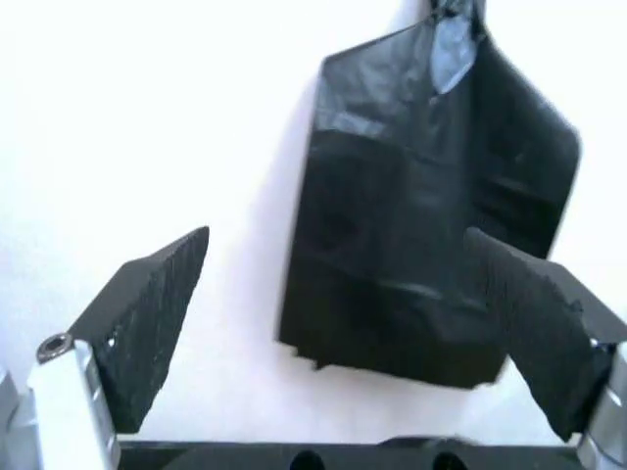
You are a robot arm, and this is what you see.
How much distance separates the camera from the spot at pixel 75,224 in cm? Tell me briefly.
That's 41.2 cm.

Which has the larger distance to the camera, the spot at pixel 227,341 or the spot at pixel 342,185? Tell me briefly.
Probably the spot at pixel 227,341.

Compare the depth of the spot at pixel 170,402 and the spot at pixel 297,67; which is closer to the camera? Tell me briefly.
The spot at pixel 297,67 is closer to the camera.

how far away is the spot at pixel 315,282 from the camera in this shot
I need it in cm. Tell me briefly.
It's roughly 40.1 cm from the lens.

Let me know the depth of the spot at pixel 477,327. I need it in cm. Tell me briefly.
Looks like 42.2 cm.

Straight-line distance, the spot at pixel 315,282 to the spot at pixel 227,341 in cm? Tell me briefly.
roughly 17.2 cm

